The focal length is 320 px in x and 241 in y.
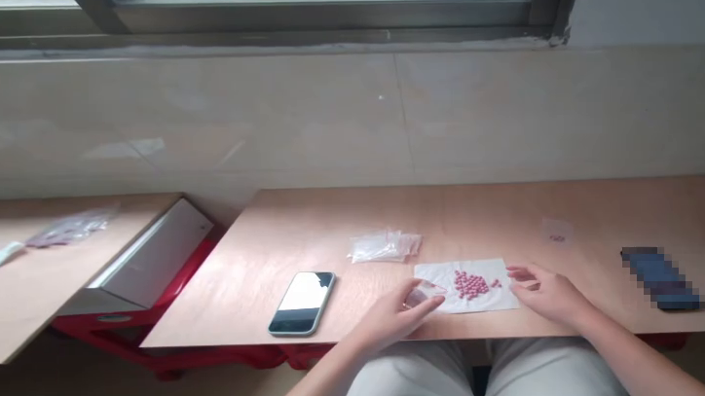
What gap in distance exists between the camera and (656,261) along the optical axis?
429 mm

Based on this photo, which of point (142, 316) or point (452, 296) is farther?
point (142, 316)

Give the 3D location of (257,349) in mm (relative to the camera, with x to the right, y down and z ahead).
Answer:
(-283, 607, 1009)

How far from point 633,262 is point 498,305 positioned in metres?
0.28

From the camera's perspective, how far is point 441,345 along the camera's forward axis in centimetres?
49.1

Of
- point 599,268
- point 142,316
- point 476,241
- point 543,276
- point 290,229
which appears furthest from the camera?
point 142,316

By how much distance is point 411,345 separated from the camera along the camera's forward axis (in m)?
0.48

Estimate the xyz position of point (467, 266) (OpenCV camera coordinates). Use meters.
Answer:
(0.205, 0.165, 0.545)

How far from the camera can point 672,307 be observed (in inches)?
14.02

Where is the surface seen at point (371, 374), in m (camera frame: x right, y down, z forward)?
(0.019, 0.345, 0.439)

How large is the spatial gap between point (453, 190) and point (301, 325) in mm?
509

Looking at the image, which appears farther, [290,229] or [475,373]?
[290,229]

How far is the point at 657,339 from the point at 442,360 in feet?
2.86

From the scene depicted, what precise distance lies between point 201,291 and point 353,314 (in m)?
0.30

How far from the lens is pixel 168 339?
57.3cm

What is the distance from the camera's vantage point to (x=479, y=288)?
49.4cm

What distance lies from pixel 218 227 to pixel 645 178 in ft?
3.86

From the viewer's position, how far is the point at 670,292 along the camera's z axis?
0.38m

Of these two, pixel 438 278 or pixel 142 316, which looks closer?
pixel 438 278

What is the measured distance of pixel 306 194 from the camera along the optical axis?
2.947ft

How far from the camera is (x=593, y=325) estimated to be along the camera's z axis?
0.945 ft

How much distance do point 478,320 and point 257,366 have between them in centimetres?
96.0

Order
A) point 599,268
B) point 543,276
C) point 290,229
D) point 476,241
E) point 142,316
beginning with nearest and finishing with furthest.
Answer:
1. point 543,276
2. point 599,268
3. point 476,241
4. point 290,229
5. point 142,316
